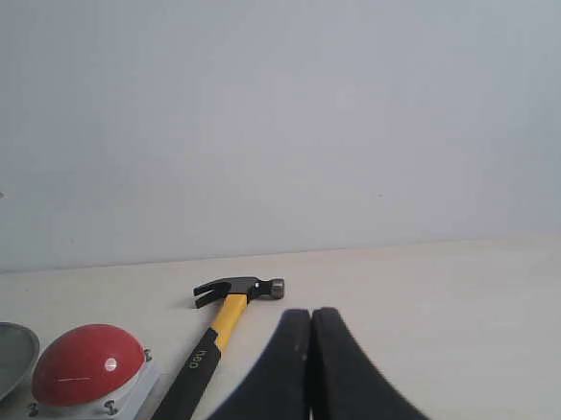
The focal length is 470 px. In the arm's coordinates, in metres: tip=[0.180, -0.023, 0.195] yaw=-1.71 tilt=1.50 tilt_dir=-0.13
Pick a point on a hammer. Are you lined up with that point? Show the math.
Hammer: pixel (207, 355)
Going straight down, the gripper lands: below the picture
Offset right in the picture ~ -0.110 m
Offset up in the picture ~ 0.266 m
Picture right, in the arm's axes = (cos(yaw), sin(yaw)) = (cos(-1.71), sin(-1.71)) = (-0.139, -0.990)
Picture up, in the arm's axes = (-sin(yaw), cos(yaw)) = (0.990, -0.139)
Move = offset right * picture right + offset up * picture up = -0.110 * (-0.139, -0.990) + 0.266 * (0.990, -0.139) = (0.279, 0.072) m
New position = tip + move = (0.180, -0.023) + (0.279, 0.072) = (0.459, 0.049) m
Length of the move = sqrt(0.279**2 + 0.072**2) = 0.288 m
Lined up (within 0.02 m)? 0.288 >= 0.02, so no
